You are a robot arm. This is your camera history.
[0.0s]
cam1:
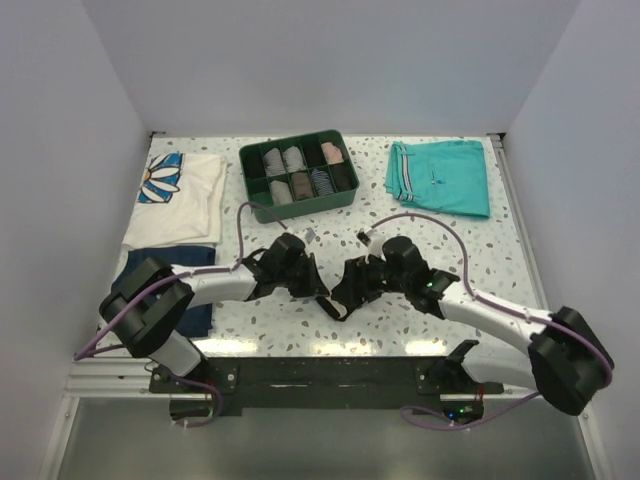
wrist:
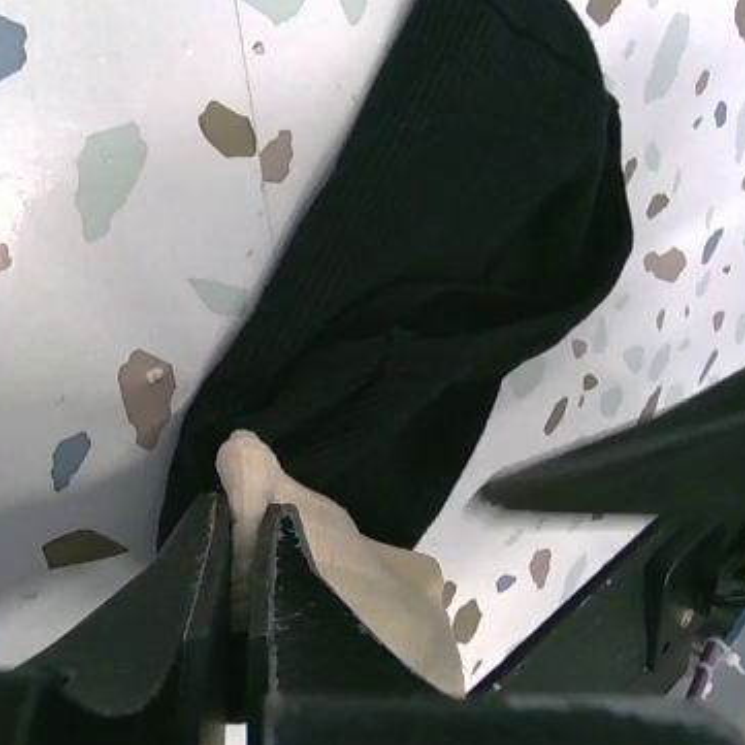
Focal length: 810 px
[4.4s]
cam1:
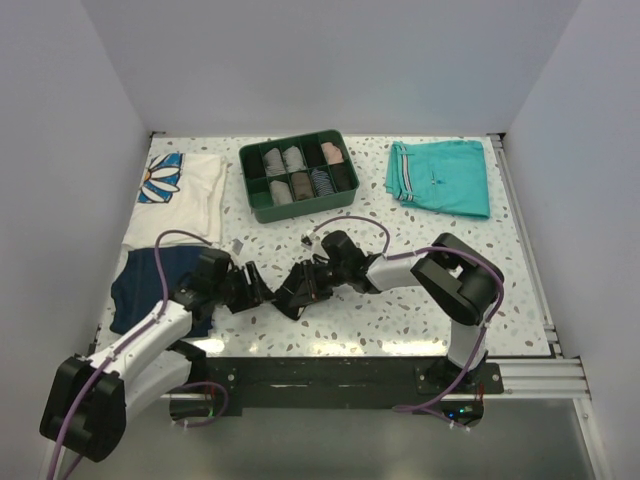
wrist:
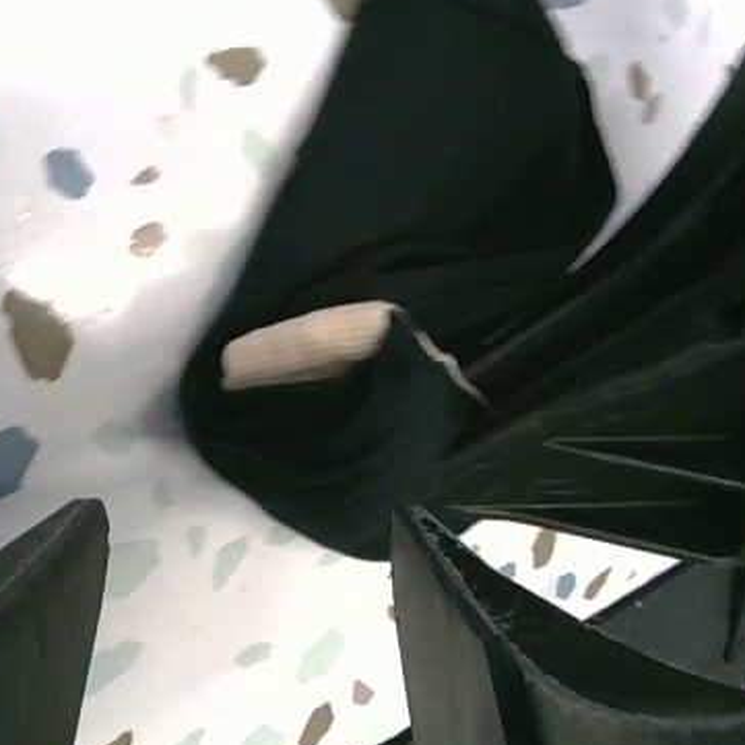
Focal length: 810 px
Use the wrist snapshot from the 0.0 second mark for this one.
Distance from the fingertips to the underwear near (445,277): 0.075 metres.
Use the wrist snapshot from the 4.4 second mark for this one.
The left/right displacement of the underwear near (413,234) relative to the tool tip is 0.038 metres to the right.
